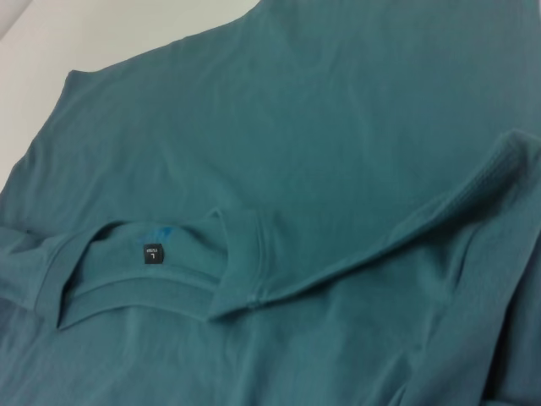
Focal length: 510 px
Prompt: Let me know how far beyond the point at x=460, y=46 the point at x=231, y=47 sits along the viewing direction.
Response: 16 centimeters

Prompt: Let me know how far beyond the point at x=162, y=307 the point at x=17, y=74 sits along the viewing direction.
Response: 45 centimeters

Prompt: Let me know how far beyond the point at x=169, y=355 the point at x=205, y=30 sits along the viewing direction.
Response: 26 centimeters

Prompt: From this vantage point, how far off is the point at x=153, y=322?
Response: 34 centimeters

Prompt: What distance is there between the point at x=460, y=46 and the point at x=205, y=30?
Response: 31 centimeters

